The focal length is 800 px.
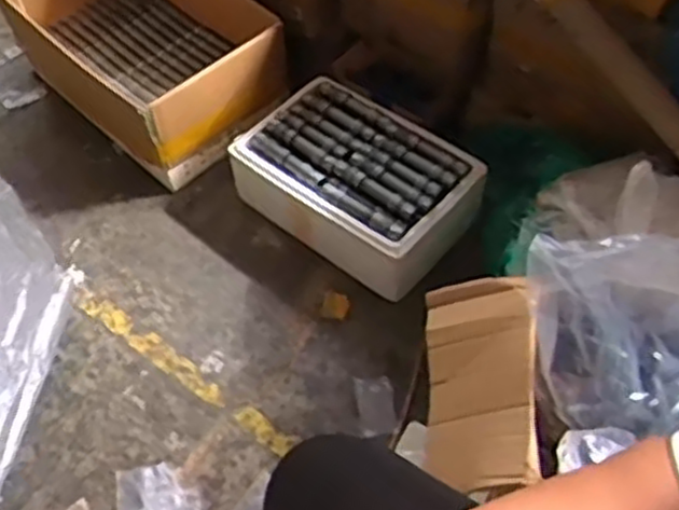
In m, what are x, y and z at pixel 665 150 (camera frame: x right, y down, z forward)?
(0.441, -0.142, 1.103)

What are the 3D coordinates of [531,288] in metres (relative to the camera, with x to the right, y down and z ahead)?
(0.237, 0.041, 1.007)

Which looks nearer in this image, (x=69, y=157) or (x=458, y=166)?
(x=458, y=166)

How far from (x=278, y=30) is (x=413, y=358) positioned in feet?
2.073

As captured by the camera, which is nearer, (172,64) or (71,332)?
(71,332)

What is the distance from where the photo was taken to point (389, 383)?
125.6 cm

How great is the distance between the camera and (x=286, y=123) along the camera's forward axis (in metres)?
1.376

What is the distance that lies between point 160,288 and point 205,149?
0.278 meters

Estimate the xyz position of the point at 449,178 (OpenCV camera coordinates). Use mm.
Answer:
(176, -122, 1283)

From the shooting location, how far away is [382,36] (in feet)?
4.529

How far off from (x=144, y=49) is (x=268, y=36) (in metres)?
0.372

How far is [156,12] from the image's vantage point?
168.4 centimetres

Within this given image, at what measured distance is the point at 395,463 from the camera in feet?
2.256

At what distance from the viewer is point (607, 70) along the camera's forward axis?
3.513 ft

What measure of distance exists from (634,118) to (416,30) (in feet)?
1.312

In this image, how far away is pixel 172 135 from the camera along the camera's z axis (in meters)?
1.413

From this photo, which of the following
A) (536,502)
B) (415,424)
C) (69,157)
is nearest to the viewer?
(536,502)

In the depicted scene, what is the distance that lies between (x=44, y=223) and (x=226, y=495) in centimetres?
64.9

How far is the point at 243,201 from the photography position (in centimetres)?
145.2

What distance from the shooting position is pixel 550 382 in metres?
0.977

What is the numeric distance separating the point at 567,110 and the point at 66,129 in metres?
0.966

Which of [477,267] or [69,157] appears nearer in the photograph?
[477,267]

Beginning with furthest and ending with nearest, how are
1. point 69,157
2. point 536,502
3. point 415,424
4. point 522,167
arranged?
1. point 69,157
2. point 522,167
3. point 415,424
4. point 536,502
